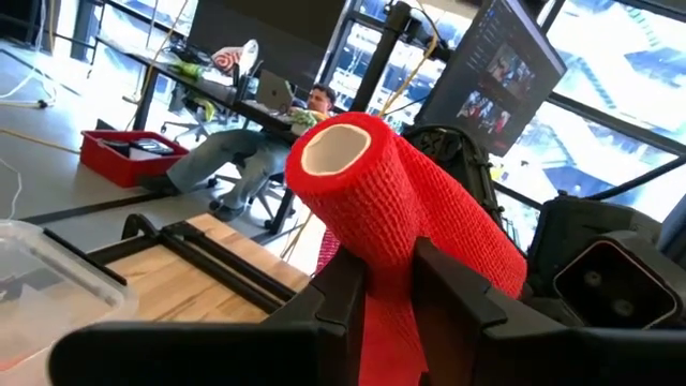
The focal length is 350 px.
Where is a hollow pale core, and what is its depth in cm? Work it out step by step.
Position in the image: (338, 148)
Opposite edges: (310, 173), (356, 127)
Apparent size = √((356 - 310)² + (173 - 127)²) = 65 px
Actual size ≈ 1.8 cm
Depth = focal length × actual size / apparent size = 350 × 1.8 / 65 = 9.7 cm
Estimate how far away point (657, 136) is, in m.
2.565
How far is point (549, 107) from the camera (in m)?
2.756
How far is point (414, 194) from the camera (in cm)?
10.1
